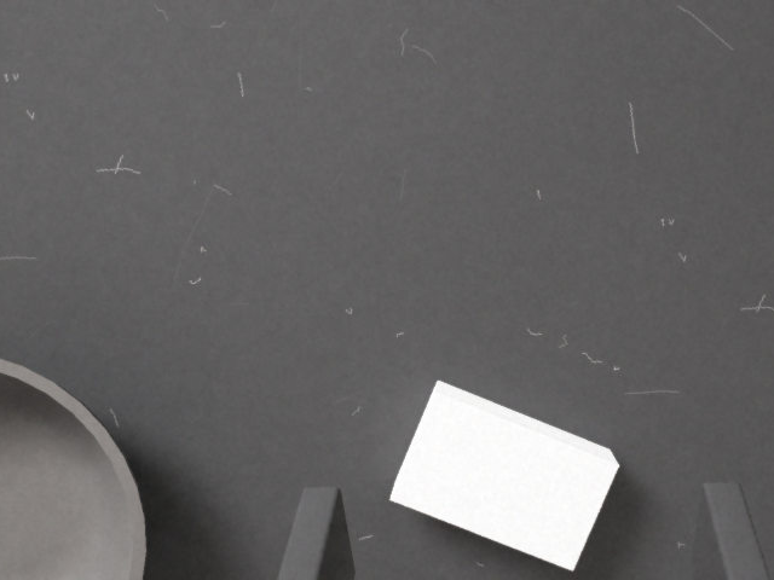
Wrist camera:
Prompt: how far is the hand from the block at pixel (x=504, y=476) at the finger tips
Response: Around 5.1 cm, I'd say.

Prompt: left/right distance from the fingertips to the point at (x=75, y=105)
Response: Roughly 10.9 cm left for the point at (x=75, y=105).

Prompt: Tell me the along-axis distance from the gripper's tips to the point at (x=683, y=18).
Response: About 10.9 cm along the axis.

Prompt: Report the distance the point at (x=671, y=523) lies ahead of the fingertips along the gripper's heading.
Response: The point at (x=671, y=523): 4.9 cm.

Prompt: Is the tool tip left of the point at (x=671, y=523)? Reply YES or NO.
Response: YES

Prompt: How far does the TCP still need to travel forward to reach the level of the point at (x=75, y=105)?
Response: Estimated 9.2 cm.

